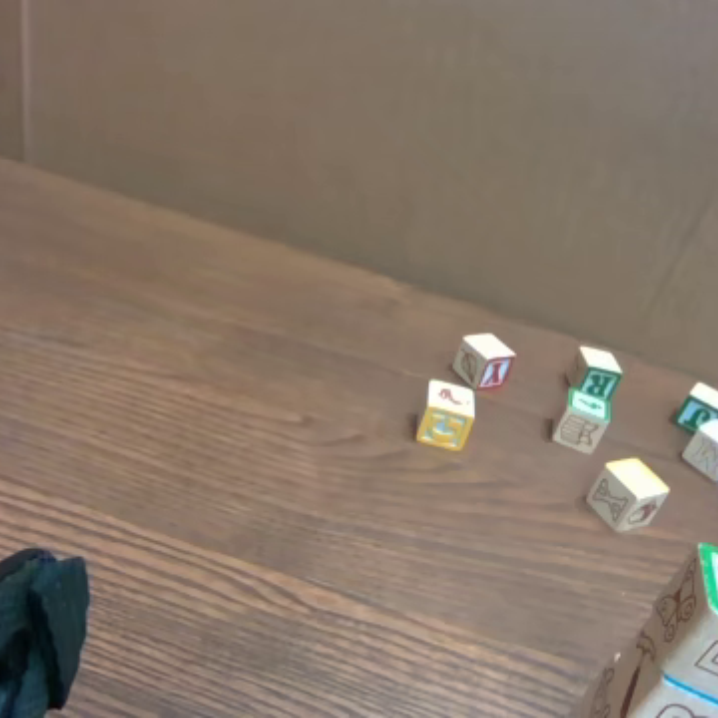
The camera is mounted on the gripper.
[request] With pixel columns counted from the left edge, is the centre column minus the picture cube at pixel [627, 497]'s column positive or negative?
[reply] negative
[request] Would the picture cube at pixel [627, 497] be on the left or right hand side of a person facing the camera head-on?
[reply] left
